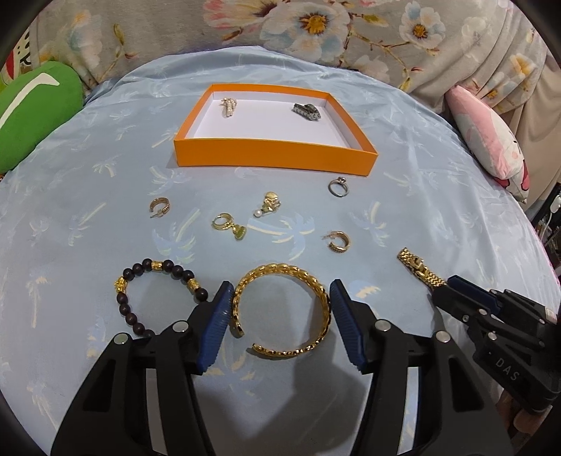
The distance between the camera and pixel (273,156) comes out to 19.9 cm.
The distance between the camera and pixel (148,183) comes out to 17.5 cm.
The distance between the camera and pixel (338,266) comes out to 14.8 cm.
The distance between the camera and pixel (147,75) comes out to 33.0 cm.
